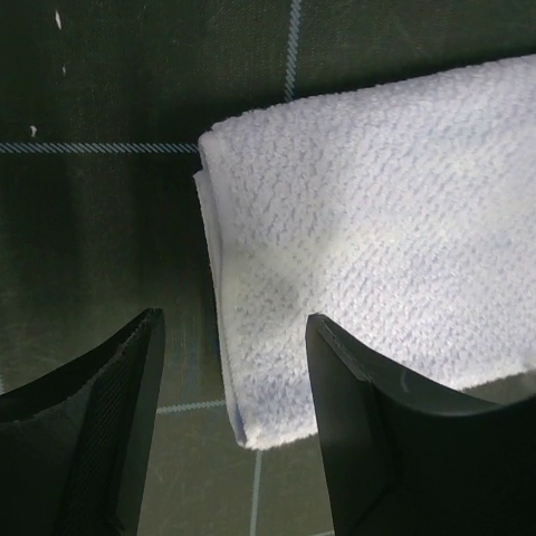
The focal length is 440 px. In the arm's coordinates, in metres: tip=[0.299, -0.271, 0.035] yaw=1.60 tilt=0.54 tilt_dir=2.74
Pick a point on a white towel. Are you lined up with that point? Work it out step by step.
White towel: at (423, 211)
Spot straight below the gripper: (234, 324)
Gap right in the image ≈ 0.064 m
Gap up in the image ≈ 0.037 m
Image right, in the arm's axes = (cos(yaw), sin(yaw)) = (cos(1.60), sin(1.60)) = (-0.029, 1.000)
Image up, in the arm's axes = (-sin(yaw), cos(yaw)) = (-1.000, -0.029)
Move = gap right · image right + gap up · image up = 0.064 · (-0.029, 1.000) + 0.037 · (-1.000, -0.029) = (-0.039, 0.063) m
New position = tip + move = (0.299, -0.271) + (-0.039, 0.063) = (0.260, -0.208) m
Distance to move = √((-0.039)² + 0.063²) = 0.074 m
Lined up (within 0.02 m)? 0.074 ≥ 0.02, so no
